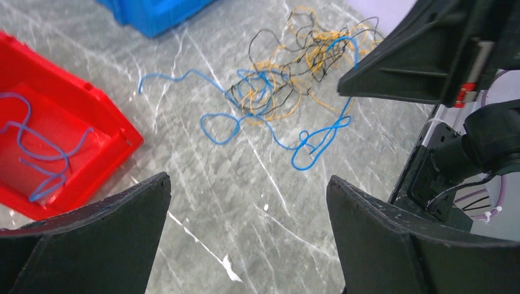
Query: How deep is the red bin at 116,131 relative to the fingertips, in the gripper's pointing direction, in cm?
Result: 11.6 centimetres.
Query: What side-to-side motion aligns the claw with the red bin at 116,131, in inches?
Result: 6.0 inches to the left.
